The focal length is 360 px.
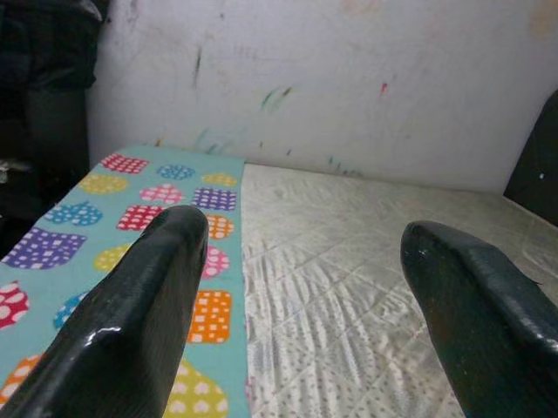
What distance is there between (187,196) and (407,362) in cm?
70.0

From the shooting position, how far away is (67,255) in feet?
2.272

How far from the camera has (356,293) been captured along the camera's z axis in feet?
2.433

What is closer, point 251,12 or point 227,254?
point 227,254

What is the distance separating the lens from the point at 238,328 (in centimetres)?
59.9

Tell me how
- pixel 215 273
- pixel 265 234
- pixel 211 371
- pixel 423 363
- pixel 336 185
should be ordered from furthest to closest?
1. pixel 336 185
2. pixel 265 234
3. pixel 215 273
4. pixel 423 363
5. pixel 211 371

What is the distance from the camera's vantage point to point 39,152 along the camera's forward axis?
998 mm

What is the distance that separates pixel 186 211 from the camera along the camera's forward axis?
9.3 cm

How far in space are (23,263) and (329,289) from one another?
0.587 metres

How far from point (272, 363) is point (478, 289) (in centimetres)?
53.1

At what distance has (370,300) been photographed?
2.399ft

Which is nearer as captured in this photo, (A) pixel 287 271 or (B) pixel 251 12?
(A) pixel 287 271

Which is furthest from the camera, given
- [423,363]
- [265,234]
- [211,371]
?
[265,234]

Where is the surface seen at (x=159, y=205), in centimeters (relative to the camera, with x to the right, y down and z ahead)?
(-32.5, -1.2, 93.7)

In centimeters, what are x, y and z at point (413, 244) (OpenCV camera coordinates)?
(3.5, 0.9, 9.6)

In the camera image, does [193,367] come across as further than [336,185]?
No

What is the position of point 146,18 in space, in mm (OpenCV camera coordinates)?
(-452, -632, 1163)

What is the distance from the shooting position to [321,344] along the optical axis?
59.8 cm

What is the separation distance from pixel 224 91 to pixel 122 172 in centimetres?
47.8

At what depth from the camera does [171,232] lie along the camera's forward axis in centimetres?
8.0

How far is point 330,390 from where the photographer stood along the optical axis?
0.519 meters

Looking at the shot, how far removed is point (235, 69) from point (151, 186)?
0.544m

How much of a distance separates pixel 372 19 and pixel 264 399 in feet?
4.107
